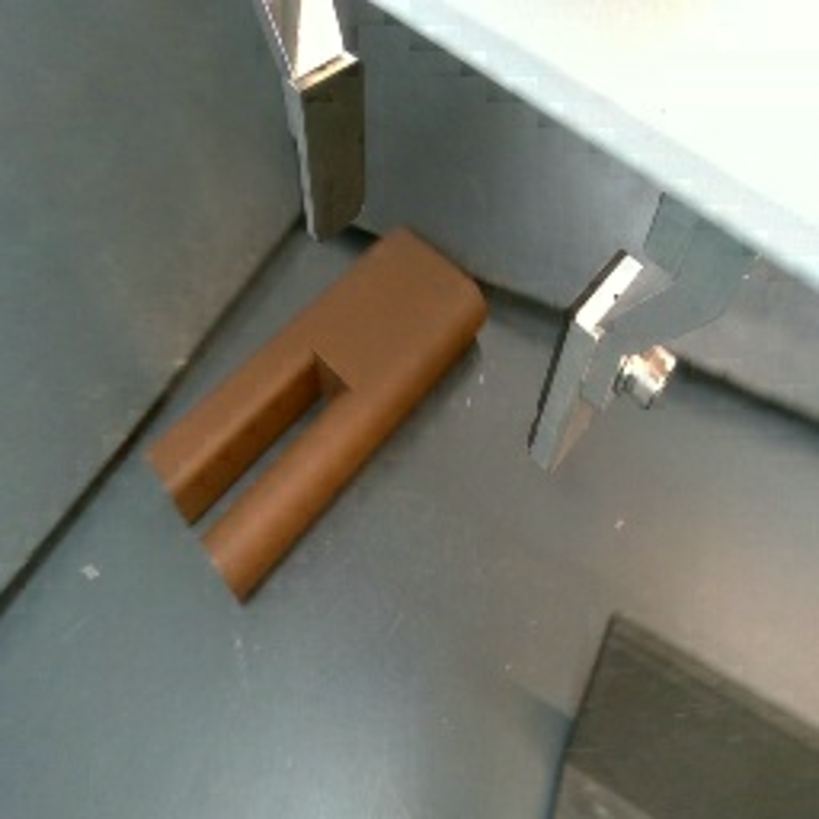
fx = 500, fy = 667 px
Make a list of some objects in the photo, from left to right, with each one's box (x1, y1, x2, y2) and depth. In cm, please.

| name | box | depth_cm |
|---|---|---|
| brown U-shaped block | [147, 230, 486, 598] | 22.9 |
| dark grey rectangular block | [557, 617, 819, 819] | 14.9 |

